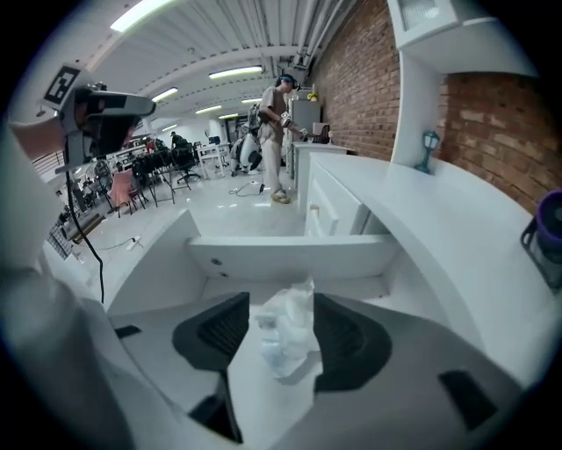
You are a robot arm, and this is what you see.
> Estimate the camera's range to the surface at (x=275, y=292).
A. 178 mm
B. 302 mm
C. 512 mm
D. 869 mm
A.
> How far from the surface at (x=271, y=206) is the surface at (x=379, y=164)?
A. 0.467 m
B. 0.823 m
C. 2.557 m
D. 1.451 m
D.
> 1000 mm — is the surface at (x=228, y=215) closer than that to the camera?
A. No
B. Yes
A.
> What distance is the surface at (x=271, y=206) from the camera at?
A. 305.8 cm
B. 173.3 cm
B.
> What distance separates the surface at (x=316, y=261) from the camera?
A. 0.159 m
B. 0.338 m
A.
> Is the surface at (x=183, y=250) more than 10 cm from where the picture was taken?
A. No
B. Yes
B.
